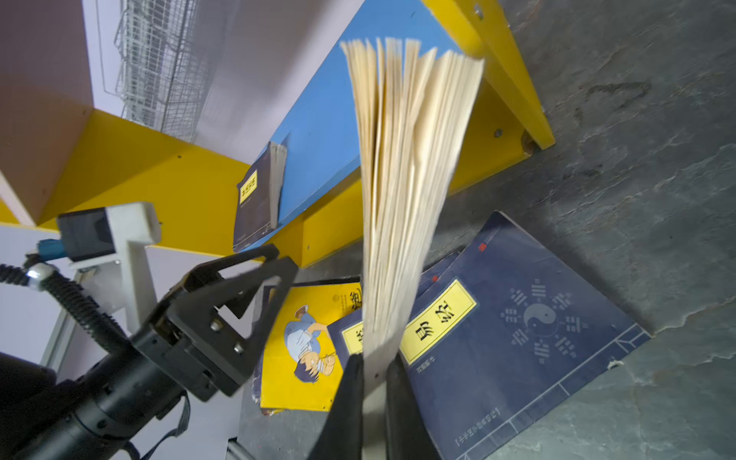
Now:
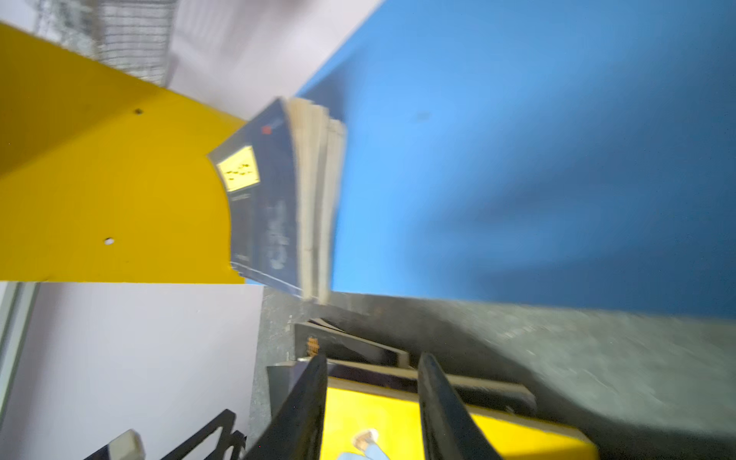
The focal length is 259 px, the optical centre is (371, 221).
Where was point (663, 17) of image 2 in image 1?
[348, 96]
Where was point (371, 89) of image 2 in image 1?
[296, 130]
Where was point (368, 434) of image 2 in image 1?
[303, 308]
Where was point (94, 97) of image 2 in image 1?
[158, 150]
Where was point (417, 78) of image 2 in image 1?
[309, 122]
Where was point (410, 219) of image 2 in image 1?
[304, 175]
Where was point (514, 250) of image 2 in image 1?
[325, 168]
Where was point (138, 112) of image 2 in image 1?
[179, 156]
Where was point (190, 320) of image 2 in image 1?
hidden
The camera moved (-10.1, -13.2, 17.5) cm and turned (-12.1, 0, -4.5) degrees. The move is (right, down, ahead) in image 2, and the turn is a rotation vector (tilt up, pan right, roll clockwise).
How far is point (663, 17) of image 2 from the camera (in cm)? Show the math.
Same point in image 1: (348, 96)
Lens distortion: small, but non-square pixels can throw off triangulation
Depth ≈ 7.7 cm
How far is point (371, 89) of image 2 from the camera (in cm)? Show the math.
Same point in image 1: (296, 130)
Lens distortion: small, but non-square pixels can throw off triangulation
Depth ≈ 18.5 cm
